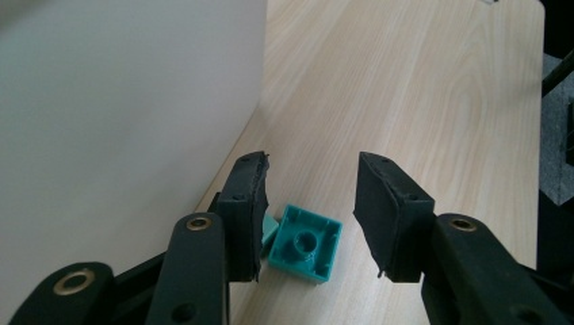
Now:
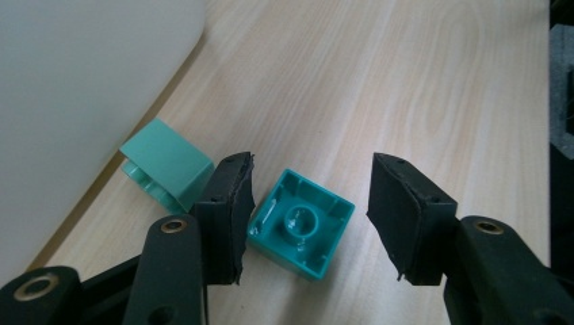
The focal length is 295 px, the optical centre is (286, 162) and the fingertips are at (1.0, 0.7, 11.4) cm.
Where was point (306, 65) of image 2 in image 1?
[339, 129]
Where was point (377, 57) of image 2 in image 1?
[397, 124]
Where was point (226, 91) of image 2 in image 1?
[274, 153]
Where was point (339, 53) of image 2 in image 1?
[366, 119]
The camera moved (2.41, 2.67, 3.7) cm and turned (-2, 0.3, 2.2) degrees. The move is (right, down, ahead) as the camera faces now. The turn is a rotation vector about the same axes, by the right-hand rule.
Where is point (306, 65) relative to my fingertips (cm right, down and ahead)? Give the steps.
In image 1: (339, 129)
Lens distortion: small
Without the rotation = (339, 129) rotated by (2, -0.3, -2.2) degrees = (336, 117)
Parallax in y = 117 - 65 = 52 px
Pixels from centre = 117 - 162 = -45 px
Depth = (focal length * move down - pixels from centre * move ahead) / parallax = (295 * 2.67 - (-45) * 3.7) / 52 = (787.65 - (-166.5)) / 52 = 954.15 / 52 = 18.3 cm
Right of the camera = (x - centre x) * depth / focal length = (306 - 286) * 18.3 / 295 = 1.2 cm
Down from the camera = (y - centre y) * depth / focal length = (65 - 162) * 18.3 / 295 = -6.0 cm
Offset = (right, down, depth) - fingertips = (1.2, -6.0, 18.3) - (1.0, 0.7, 11.4) = (0.2, -6.7, 6.9) cm
Is that point where the fingertips would close? no
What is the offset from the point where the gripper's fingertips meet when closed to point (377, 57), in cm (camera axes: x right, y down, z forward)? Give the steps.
In image 1: (397, 124)
Lens distortion: small
Without the rotation = (397, 124) rotated by (2, -0.3, -2.2) degrees = (394, 109)
Parallax in y = 109 - 57 = 52 px
Pixels from centre = 109 - 162 = -53 px
Depth = (focal length * move down - pixels from centre * move ahead) / parallax = (295 * 2.67 - (-53) * 3.7) / 52 = (787.65 - (-196.1)) / 52 = 983.75 / 52 = 18.9 cm
Right of the camera = (x - centre x) * depth / focal length = (377 - 286) * 18.9 / 295 = 5.8 cm
Down from the camera = (y - centre y) * depth / focal length = (57 - 162) * 18.9 / 295 = -6.7 cm
Offset = (right, down, depth) - fingertips = (5.8, -6.7, 18.9) - (1.0, 0.7, 11.4) = (4.8, -7.4, 7.5) cm
Is that point where the fingertips would close? no
